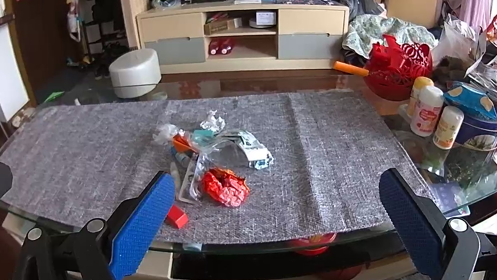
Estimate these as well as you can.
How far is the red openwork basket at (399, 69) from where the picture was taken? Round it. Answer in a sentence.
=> The camera is separated from the red openwork basket at (399, 69) by 57 cm.
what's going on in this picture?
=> a gripper with blue-padded fingers is over a glass table with a cloth on it, where some crumpled wrappers and plastic packaging lie in a pile, with a basket and bottles to the right and a low cabinet behind.
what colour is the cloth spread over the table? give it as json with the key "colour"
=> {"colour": "grey"}
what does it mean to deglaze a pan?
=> adding liquid to loosen the browned bits
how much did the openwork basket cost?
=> can't tell from the photo
